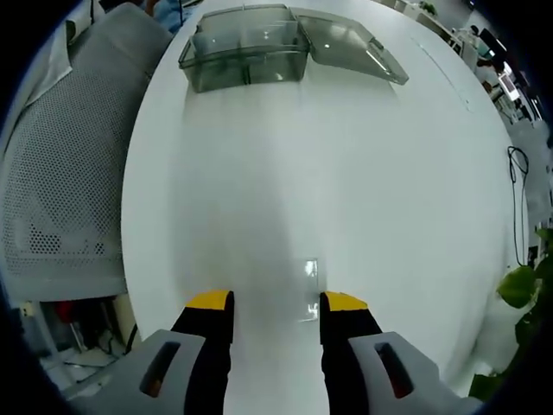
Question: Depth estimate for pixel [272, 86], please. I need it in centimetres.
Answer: 14.8 cm.

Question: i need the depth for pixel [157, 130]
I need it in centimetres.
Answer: 14.0 cm.

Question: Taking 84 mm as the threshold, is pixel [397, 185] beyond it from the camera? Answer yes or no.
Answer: Yes.

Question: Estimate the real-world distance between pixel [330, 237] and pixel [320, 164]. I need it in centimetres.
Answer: 5.5 cm.

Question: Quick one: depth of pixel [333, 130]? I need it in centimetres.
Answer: 14.0 cm.

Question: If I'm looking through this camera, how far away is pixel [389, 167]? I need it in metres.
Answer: 0.136 m.

